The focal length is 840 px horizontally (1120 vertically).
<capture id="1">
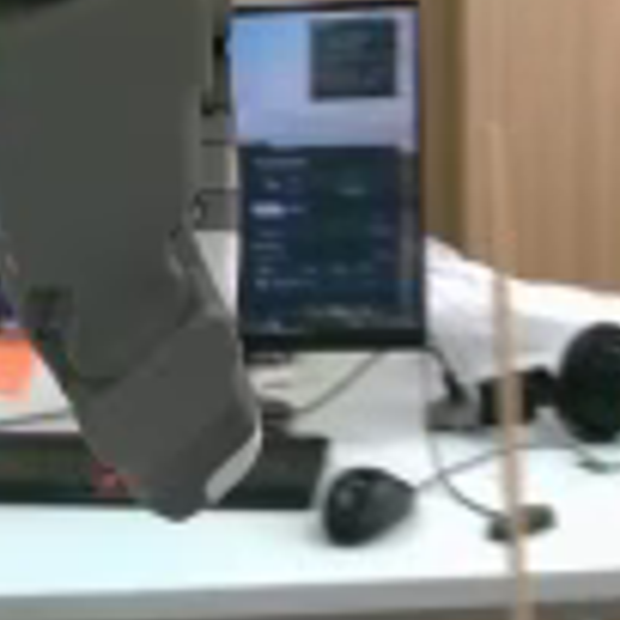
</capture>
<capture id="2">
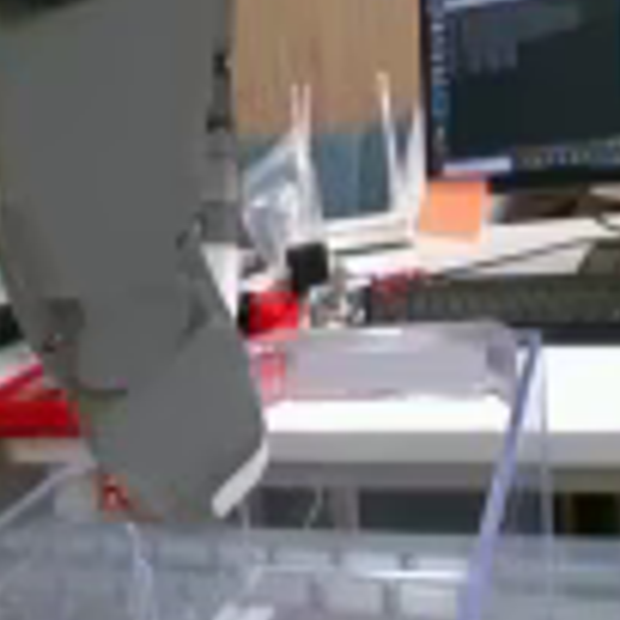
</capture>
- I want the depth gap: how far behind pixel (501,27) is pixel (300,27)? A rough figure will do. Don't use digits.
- One hundred eighty-four centimetres.
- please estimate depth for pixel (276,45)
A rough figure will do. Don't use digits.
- Two hundred eighty centimetres.
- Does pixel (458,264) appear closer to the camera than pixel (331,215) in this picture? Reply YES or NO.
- YES.
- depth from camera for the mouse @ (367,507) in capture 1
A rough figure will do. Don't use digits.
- Seventy-three centimetres.
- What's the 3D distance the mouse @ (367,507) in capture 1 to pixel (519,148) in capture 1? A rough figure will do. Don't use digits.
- One hundred ninety centimetres.
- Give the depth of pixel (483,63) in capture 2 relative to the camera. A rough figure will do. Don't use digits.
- Ninety-four centimetres.
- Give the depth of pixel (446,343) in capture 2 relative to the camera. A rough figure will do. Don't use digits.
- Twenty-six centimetres.
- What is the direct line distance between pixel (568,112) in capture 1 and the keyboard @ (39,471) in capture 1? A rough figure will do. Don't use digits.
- One hundred ninety-nine centimetres.
